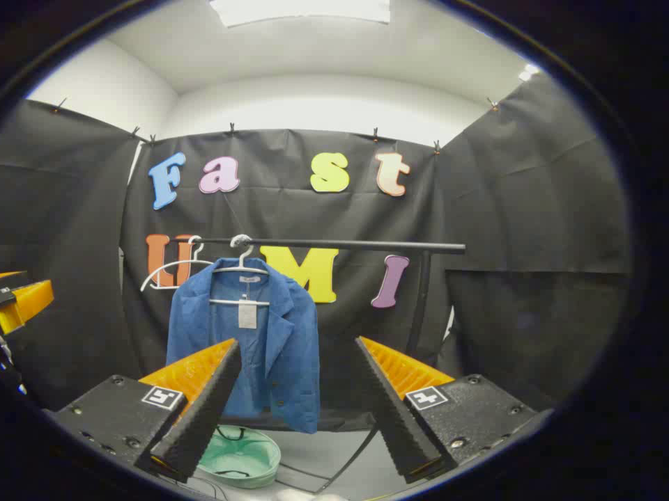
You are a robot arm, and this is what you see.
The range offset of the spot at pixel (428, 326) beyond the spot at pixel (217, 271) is 547 millimeters.
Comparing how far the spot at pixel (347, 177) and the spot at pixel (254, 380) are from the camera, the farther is the spot at pixel (347, 177).
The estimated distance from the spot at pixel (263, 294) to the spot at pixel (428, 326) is 929 millimeters.
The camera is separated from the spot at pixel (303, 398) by 492 millimeters.
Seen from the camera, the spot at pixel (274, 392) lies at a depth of 519 millimeters.
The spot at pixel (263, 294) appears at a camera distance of 562 millimeters.
